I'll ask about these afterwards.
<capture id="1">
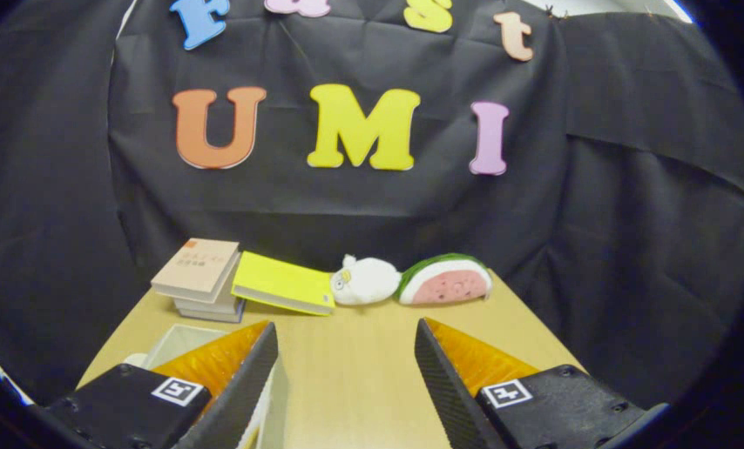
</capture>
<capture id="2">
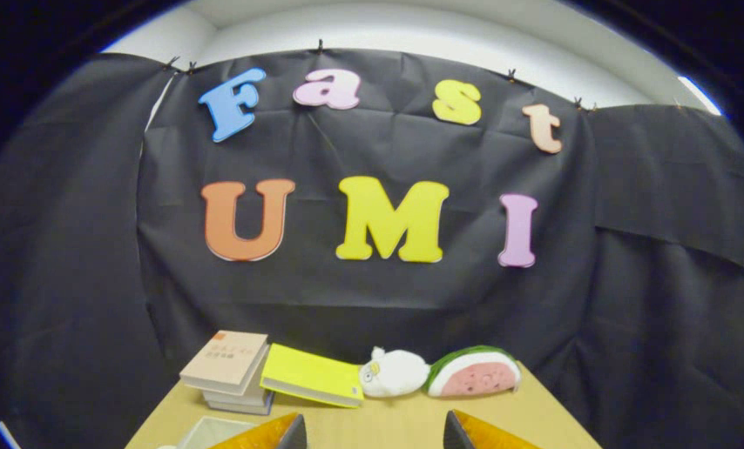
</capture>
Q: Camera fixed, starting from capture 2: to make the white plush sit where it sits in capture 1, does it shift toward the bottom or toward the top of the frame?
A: Toward the top.
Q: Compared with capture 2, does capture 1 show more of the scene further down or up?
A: Down.
